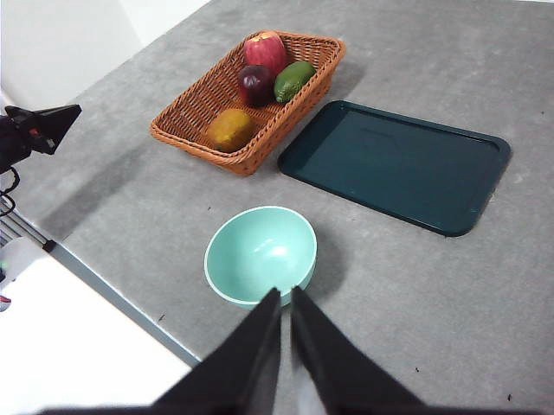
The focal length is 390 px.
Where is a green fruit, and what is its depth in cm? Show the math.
Position in the image: (294, 79)
Edges: (274, 97), (309, 62)
Apparent size = sqrt((309 - 274)^2 + (97 - 62)^2) = 49 px
Actual size: about 7.7 cm
Distance = focal length * actual size / apparent size = 390 * 7.7 / 49 = 61.3 cm
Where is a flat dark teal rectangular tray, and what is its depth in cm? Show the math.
Position in the image: (398, 165)
Edges: (306, 125), (491, 194)
Apparent size = sqrt((491 - 306)^2 + (194 - 125)^2) = 197 px
Actual size: about 27.0 cm
Distance = focal length * actual size / apparent size = 390 * 27.0 / 197 = 53.5 cm
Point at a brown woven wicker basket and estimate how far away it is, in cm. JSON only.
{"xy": [217, 104], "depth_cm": 64.8}
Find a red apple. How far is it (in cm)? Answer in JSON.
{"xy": [267, 51], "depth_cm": 62.5}
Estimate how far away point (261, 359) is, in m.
0.08
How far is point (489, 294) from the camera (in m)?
0.38
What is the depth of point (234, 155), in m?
0.50
